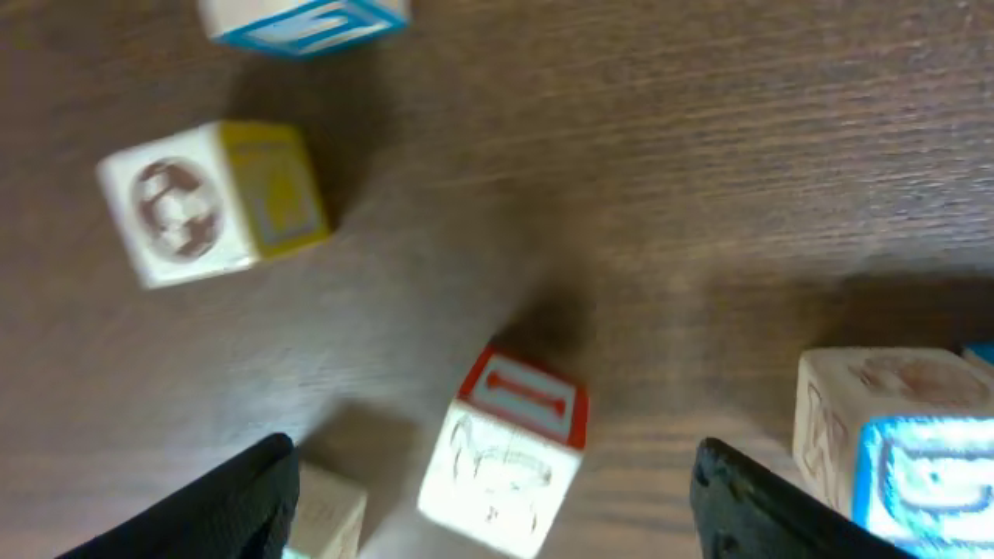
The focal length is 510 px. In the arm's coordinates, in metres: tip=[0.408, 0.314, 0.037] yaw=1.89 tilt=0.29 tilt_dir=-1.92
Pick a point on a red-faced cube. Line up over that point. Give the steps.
Red-faced cube: pixel (527, 395)
Where the gripper would land: (502, 436)
Gap right in the image ≈ 0.003 m
Gap up in the image ≈ 0.002 m
Image right, in the arm's axes = (cos(yaw), sin(yaw)) = (cos(1.89), sin(1.89)) = (-0.314, 0.949)
Image up, in the arm's axes = (-sin(yaw), cos(yaw)) = (-0.949, -0.314)
Move = gap right × image right + gap up × image up = 0.003 × (-0.314, 0.949) + 0.002 × (-0.949, -0.314) = (-0.003, 0.002) m
Target = tip + move = (0.408, 0.314) + (-0.003, 0.002) = (0.405, 0.316) m
Length of the move = √((-0.003)² + 0.002²) = 0.004 m
Already lined up (within 0.02 m)? 0.004 < 0.02, so yes
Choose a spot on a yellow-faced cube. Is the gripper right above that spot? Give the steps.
Yellow-faced cube: pixel (210, 204)
Where the gripper would land: (502, 436)
Gap right in the image ≈ -0.062 m
Gap up in the image ≈ 0.046 m
Image right, in the arm's axes = (cos(yaw), sin(yaw)) = (cos(1.89), sin(1.89)) = (-0.314, 0.949)
Image up, in the arm's axes = (-sin(yaw), cos(yaw)) = (-0.949, -0.314)
Move = gap right × image right + gap up × image up = -0.062 × (-0.314, 0.949) + 0.046 × (-0.949, -0.314) = (-0.024, -0.073) m
Target = tip + move = (0.408, 0.314) + (-0.024, -0.073) = (0.384, 0.241) m
Length of the move = √((-0.024)² + (-0.073)²) = 0.077 m
Lined up (within 0.02 m)? 0.077 ≥ 0.02, so no
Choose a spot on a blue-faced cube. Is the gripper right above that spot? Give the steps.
Blue-faced cube: pixel (909, 468)
Where the gripper would land: (502, 436)
Gap right in the image ≈ 0.072 m
Gap up in the image ≈ 0.004 m
Image right, in the arm's axes = (cos(yaw), sin(yaw)) = (cos(1.89), sin(1.89)) = (-0.314, 0.949)
Image up, in the arm's axes = (-sin(yaw), cos(yaw)) = (-0.949, -0.314)
Move = gap right × image right + gap up × image up = 0.072 × (-0.314, 0.949) + 0.004 × (-0.949, -0.314) = (-0.026, 0.067) m
Target = tip + move = (0.408, 0.314) + (-0.026, 0.067) = (0.382, 0.381) m
Length of the move = √((-0.026)² + 0.067²) = 0.072 m
Lined up (within 0.02 m)? 0.072 ≥ 0.02, so no
